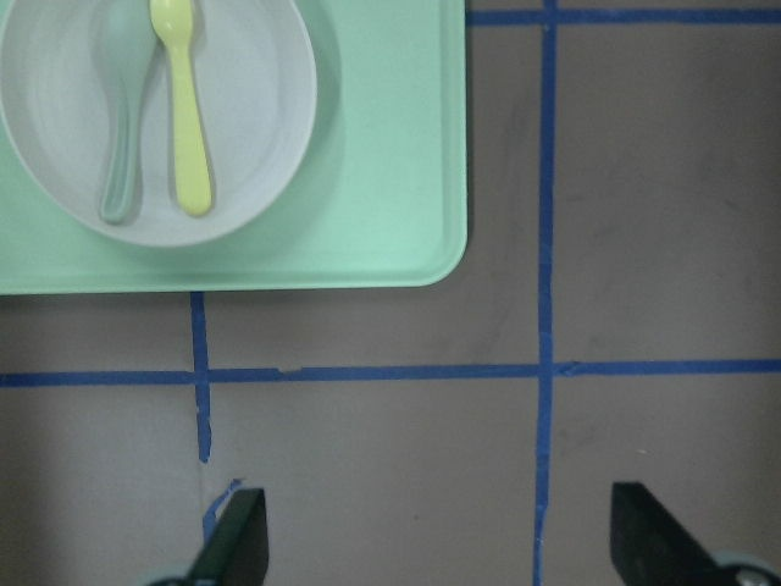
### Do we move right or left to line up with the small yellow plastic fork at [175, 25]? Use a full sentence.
In the photo, the small yellow plastic fork at [175, 25] is found to the left of the gripper.

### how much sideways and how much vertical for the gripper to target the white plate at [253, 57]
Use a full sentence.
In the wrist camera view, aligning the jaws with the white plate at [253, 57] takes a move of 10.5 cm left and 18.9 cm up.

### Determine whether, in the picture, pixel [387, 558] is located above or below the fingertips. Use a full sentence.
In the picture, pixel [387, 558] is below the fingertips.

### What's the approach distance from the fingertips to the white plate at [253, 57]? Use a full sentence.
The approach-axis offset between the TCP and the white plate at [253, 57] is 22.8 cm.

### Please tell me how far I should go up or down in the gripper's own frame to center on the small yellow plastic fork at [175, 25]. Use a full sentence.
To line the gripper up with the small yellow plastic fork at [175, 25] in its own frame, it must move 20.6 cm up.

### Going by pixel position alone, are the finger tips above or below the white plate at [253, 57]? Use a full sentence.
In the camera image, the finger tips are below the white plate at [253, 57].

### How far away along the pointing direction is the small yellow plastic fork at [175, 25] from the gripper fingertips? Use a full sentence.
In the gripper's forward direction, the gap from the tips to the small yellow plastic fork at [175, 25] measures 21.7 cm.

